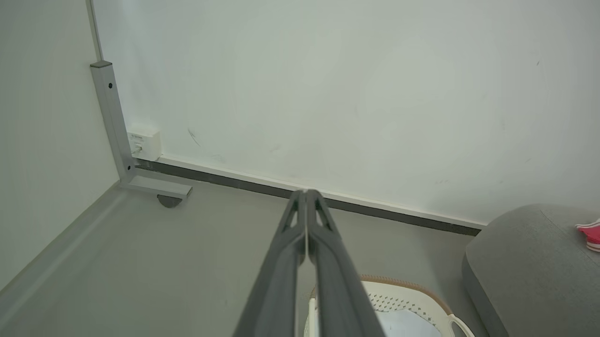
Say the depth of the basket near column 412, row 299. Use centimetres.
About 48.8 cm
From the surface at column 522, row 210, how far is the basket near column 412, row 299? Use centimetres.
About 35.5 cm
Pick the farther one: the surface at column 429, row 241 or the surface at column 203, row 253.
The surface at column 429, row 241
